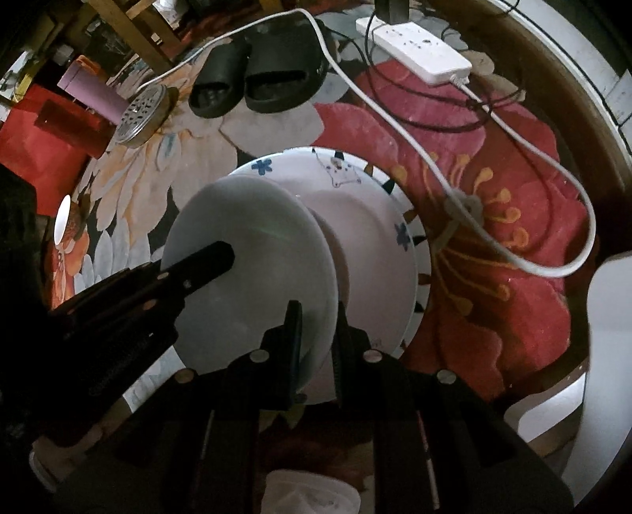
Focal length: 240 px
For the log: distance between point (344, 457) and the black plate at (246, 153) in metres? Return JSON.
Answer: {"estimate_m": null}
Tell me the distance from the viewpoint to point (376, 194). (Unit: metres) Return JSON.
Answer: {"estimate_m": 0.155}
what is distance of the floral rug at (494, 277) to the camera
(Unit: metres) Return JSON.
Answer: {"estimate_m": 0.185}
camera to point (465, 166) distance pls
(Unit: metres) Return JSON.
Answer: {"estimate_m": 0.210}
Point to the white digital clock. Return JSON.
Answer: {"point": null}
